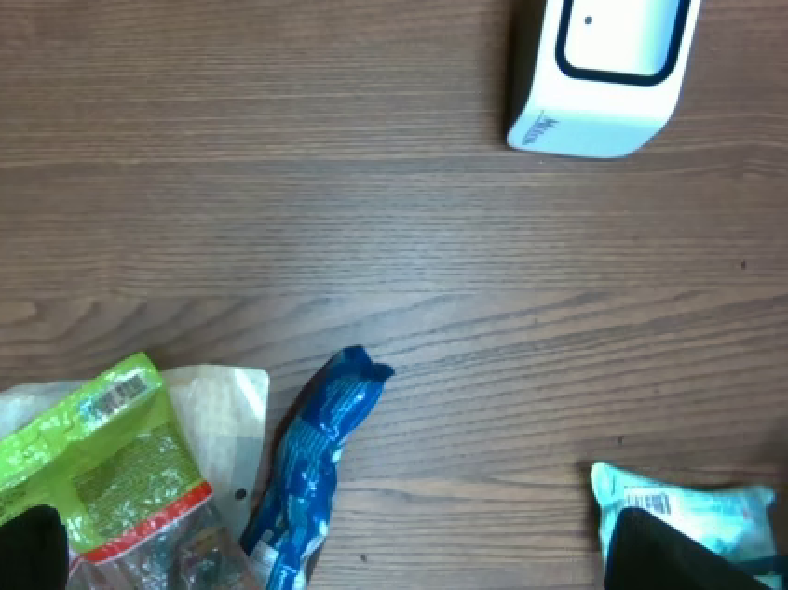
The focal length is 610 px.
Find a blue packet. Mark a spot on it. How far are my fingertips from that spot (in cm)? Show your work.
Where the fingertips would meet: at (322, 541), depth: about 9.5 cm
Blue packet: at (291, 523), depth: about 34.9 cm
Forward = object depth - fingertip depth = 34.9 - 9.5 = 25.4 cm
Right of the fingertips: about -2.0 cm
Down from the fingertips: about 7.9 cm
Total distance = sqrt(forward^2 + right^2 + down^2) = sqrt(25.4^2 + (-2.0)^2 + 7.9^2) = 26.7 cm
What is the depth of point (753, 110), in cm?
42.5
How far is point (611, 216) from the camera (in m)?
0.414
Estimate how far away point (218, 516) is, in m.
0.336
